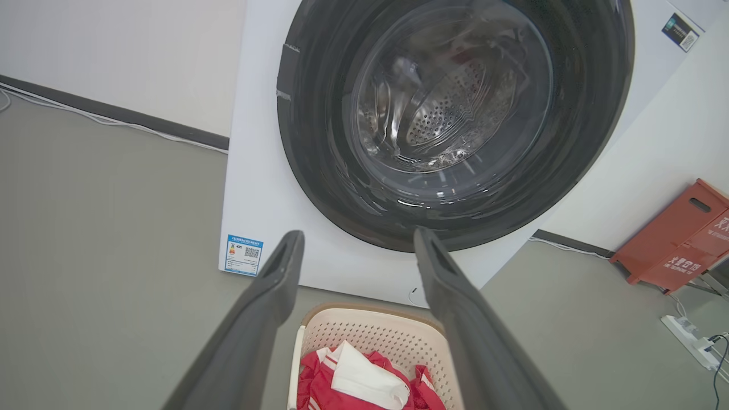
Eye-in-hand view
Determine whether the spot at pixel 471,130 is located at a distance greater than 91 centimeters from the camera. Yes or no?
No.
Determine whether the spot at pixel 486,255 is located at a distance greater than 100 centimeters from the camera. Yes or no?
No.
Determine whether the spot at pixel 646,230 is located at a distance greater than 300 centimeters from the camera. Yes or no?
No.
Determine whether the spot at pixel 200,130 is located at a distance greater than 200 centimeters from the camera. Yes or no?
No.
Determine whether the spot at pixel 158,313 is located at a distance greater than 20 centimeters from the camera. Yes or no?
Yes.
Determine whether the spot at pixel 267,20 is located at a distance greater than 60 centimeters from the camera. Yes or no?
No.
